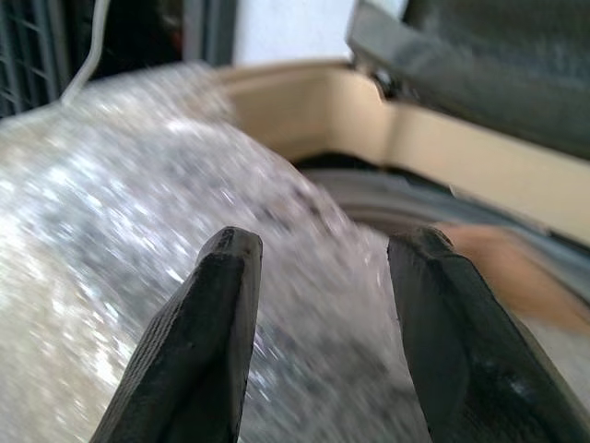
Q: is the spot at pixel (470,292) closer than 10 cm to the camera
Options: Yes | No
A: Yes
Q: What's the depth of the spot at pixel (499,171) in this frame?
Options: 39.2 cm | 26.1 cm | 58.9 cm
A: 39.2 cm
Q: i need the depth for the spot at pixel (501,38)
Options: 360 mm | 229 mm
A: 360 mm
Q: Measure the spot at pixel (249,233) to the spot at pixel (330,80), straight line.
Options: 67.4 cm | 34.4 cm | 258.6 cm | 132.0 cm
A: 34.4 cm
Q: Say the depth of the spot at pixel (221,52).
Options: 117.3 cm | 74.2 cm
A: 74.2 cm
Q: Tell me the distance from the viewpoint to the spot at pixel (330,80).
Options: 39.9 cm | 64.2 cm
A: 39.9 cm
